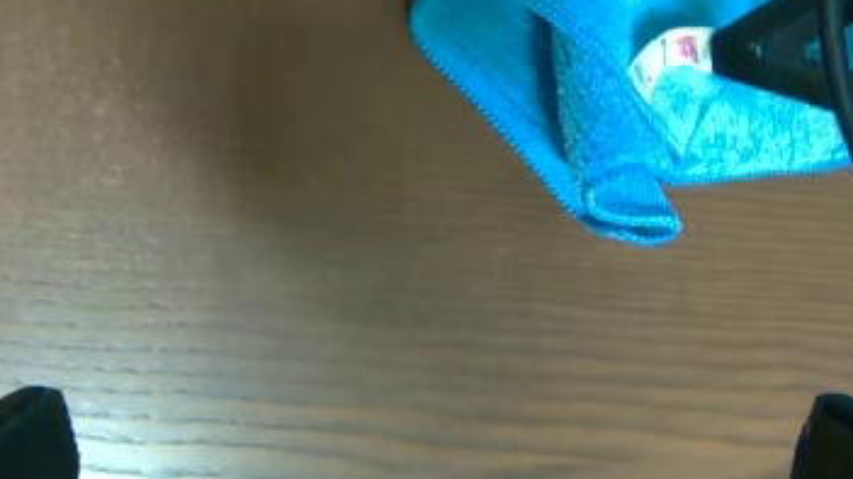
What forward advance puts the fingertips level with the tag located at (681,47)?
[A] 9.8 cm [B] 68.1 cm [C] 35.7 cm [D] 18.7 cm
[D]

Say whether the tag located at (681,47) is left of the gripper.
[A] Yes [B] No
[B]

